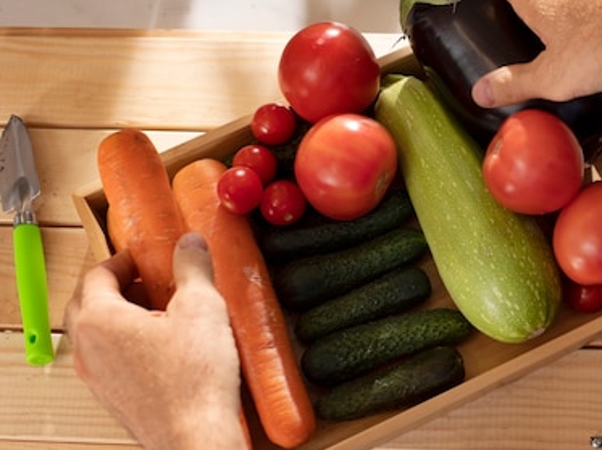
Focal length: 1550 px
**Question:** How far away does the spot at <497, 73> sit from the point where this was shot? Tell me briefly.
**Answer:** 1123 millimeters, roughly.

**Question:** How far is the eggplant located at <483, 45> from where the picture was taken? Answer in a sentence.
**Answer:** It's roughly 1139 millimeters from the lens.

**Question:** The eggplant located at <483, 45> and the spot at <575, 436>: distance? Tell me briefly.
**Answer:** Somewhere around 297 millimeters.

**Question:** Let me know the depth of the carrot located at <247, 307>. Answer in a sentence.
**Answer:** It's 1116 millimeters away.

